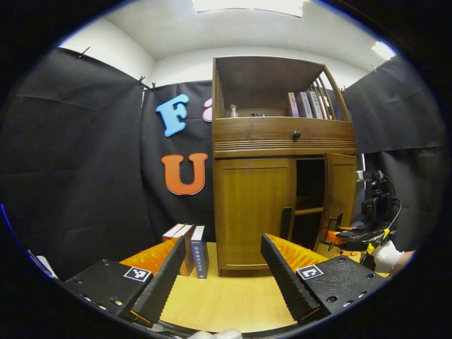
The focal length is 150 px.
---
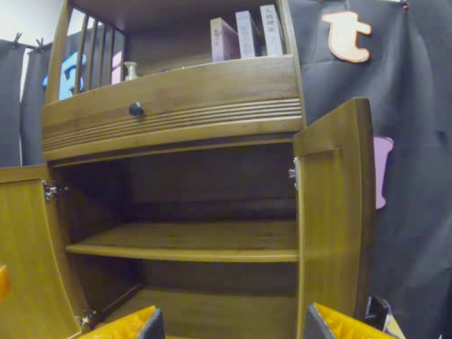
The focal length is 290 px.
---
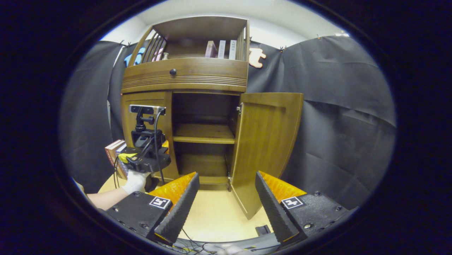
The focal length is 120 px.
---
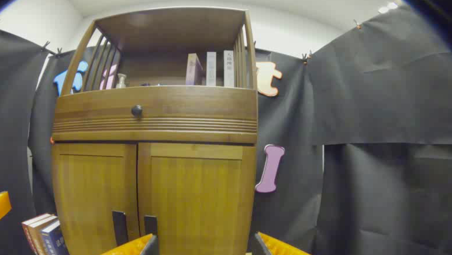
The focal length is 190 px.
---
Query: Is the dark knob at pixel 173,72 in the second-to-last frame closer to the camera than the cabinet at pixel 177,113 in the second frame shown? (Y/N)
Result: Y.
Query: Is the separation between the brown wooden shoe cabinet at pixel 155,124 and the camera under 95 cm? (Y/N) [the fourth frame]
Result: Y.
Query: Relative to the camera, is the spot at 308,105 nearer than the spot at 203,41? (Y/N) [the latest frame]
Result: N.
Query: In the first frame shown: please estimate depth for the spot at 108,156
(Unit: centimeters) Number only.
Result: 70.6
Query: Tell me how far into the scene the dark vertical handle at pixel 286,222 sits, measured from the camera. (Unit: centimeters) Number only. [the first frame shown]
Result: 46.8
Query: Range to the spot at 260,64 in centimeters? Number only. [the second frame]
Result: 44.7
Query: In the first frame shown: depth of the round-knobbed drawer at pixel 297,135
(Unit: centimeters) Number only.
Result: 46.4
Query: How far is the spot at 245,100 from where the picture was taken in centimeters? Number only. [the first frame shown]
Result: 92.6
